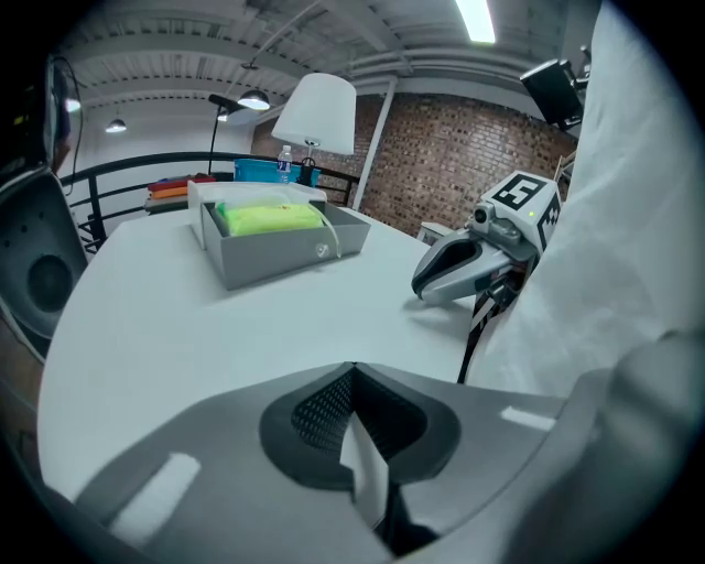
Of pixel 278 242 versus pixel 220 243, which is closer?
pixel 220 243

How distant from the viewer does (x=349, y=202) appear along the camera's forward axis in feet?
7.997

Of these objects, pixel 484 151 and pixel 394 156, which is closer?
pixel 484 151

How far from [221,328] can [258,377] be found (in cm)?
5.4

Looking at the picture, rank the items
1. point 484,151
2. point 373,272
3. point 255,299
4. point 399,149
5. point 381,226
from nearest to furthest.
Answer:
point 255,299
point 373,272
point 381,226
point 484,151
point 399,149

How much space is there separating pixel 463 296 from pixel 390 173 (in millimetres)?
2370

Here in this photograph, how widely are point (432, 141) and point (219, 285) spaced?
2.474 meters

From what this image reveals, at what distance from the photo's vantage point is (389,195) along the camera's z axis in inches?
82.02

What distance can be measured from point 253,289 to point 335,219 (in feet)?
0.733

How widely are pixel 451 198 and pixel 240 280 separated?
2.165 m

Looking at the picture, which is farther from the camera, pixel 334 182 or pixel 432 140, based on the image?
pixel 334 182

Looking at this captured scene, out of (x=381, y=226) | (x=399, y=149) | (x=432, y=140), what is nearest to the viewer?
(x=381, y=226)

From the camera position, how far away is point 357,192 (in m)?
2.268

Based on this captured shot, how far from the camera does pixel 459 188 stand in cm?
155.4

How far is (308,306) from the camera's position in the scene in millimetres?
164

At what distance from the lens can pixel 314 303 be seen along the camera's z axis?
0.557 feet

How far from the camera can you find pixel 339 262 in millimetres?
258

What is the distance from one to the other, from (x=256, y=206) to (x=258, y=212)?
14 millimetres

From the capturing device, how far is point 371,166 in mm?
2092

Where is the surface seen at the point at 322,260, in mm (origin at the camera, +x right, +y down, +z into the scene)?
(-44, -29, 241)

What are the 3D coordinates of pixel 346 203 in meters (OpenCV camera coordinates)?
(-0.085, -1.159, 2.370)

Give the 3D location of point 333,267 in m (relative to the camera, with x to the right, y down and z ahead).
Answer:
(-0.028, -0.019, 0.242)

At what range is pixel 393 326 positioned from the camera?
0.172m
